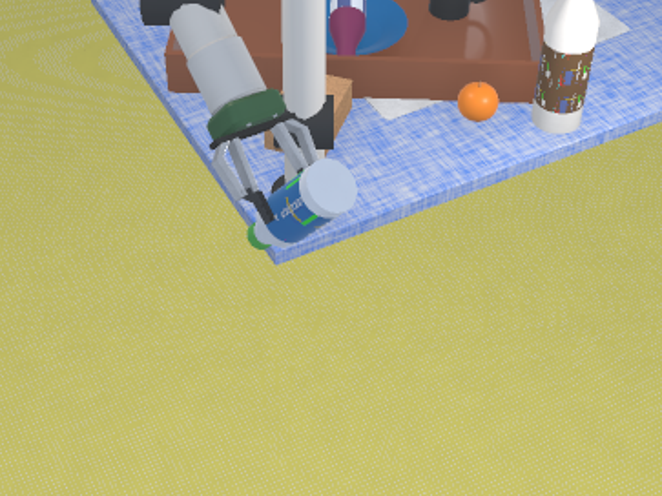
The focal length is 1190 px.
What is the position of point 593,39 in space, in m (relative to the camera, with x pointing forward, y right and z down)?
(1.717, 0.381, -0.303)

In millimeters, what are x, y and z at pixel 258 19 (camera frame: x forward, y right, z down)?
(2038, -126, -397)

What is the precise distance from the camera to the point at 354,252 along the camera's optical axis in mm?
2827

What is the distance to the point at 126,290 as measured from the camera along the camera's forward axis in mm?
2732

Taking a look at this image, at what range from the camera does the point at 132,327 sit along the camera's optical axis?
2.653 meters

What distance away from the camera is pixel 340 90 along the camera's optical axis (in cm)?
180.9

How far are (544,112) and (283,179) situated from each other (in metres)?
0.424

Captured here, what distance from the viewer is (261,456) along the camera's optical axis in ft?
7.913

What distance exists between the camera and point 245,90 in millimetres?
1164

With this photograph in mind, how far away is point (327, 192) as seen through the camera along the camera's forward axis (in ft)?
3.667

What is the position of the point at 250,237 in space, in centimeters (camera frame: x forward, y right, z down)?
(123.3, -8.4, -1.1)

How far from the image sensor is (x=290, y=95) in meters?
1.539

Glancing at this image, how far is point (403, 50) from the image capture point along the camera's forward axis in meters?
1.975
